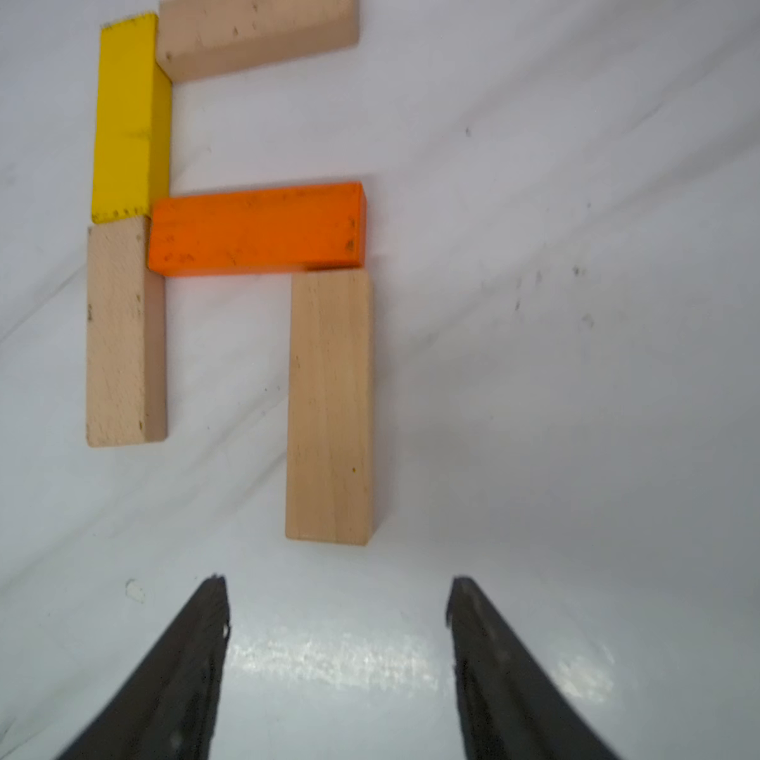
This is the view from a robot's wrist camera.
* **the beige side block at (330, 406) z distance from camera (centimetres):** 14.7
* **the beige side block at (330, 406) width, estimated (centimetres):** 3.0
